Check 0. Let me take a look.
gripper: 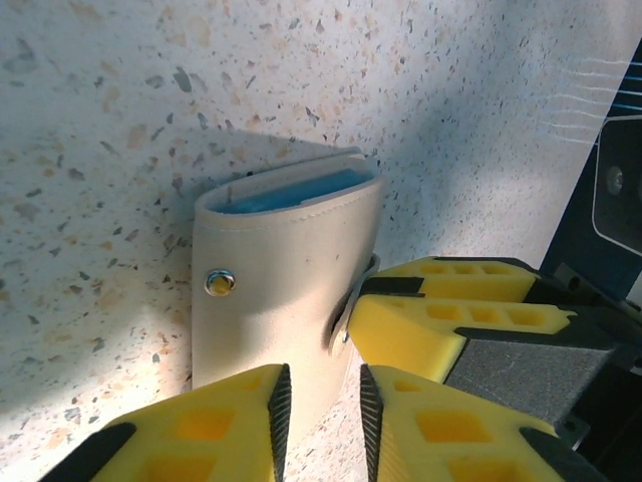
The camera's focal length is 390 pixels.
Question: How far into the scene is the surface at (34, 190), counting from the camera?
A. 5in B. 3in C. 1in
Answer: B. 3in

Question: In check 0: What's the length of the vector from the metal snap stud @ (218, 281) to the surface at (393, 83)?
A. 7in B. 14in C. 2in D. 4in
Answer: D. 4in

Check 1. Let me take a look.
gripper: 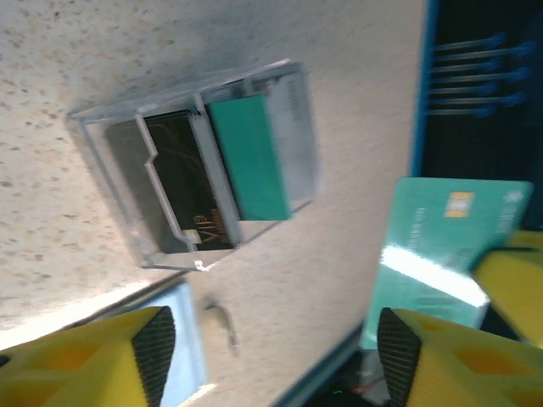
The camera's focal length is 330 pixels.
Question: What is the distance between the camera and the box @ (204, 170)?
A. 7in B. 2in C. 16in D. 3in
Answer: A. 7in

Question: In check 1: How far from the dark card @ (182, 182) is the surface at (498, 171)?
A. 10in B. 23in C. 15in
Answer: B. 23in

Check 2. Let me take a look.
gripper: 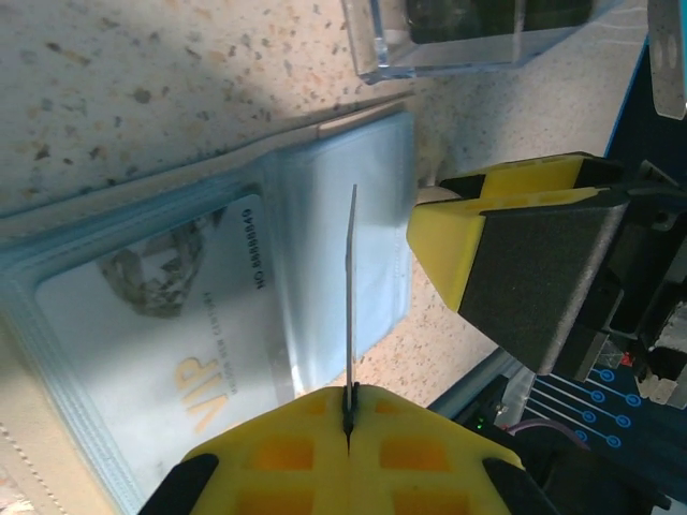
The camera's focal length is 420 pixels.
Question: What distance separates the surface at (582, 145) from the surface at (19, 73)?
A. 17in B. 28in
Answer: A. 17in

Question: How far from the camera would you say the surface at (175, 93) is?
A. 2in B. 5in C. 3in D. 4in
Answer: D. 4in

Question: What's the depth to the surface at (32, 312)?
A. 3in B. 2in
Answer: A. 3in

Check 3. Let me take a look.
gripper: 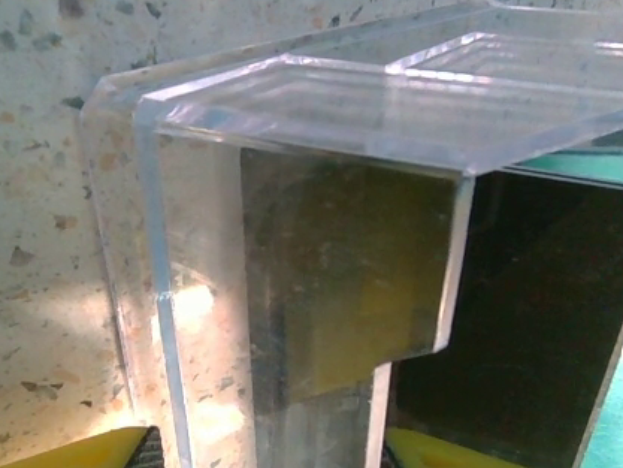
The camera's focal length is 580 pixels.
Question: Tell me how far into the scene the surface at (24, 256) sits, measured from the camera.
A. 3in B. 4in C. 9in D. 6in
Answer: A. 3in

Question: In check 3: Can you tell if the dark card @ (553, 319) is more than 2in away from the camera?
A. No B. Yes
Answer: B. Yes

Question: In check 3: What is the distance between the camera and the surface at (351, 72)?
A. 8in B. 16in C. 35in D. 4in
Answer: D. 4in

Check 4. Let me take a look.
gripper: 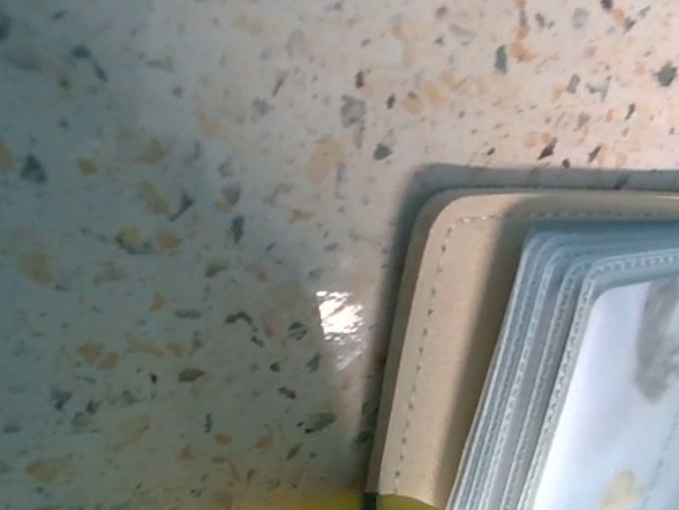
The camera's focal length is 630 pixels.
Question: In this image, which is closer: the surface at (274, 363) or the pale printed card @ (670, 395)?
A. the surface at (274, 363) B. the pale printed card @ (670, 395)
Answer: A. the surface at (274, 363)

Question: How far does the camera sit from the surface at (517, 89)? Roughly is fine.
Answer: 3in

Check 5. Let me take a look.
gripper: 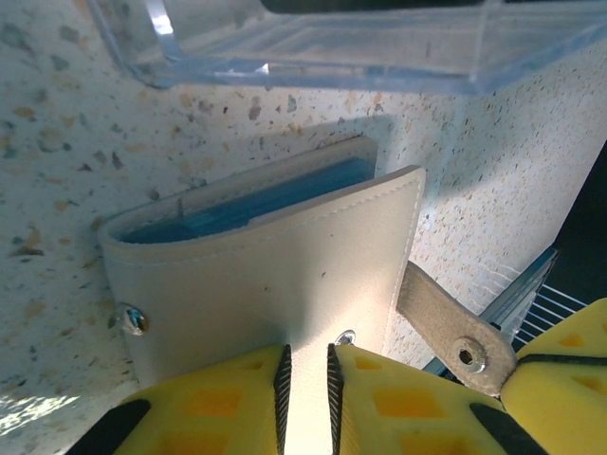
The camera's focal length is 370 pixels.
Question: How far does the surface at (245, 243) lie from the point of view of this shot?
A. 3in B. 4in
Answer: A. 3in

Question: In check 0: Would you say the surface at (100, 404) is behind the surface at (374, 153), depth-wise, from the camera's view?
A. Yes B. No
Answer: B. No

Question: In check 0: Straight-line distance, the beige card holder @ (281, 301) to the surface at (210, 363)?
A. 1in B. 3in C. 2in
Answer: A. 1in

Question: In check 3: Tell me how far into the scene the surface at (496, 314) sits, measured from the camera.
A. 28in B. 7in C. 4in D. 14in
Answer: C. 4in

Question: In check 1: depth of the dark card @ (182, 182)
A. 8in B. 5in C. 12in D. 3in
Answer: A. 8in

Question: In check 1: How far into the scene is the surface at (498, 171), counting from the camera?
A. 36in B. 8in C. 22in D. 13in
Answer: C. 22in

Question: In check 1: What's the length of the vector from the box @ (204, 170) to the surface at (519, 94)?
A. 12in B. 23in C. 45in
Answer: B. 23in

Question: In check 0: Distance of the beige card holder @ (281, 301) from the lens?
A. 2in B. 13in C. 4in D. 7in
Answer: C. 4in

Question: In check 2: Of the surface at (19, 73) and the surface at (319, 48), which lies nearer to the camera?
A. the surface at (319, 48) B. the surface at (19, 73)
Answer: B. the surface at (19, 73)

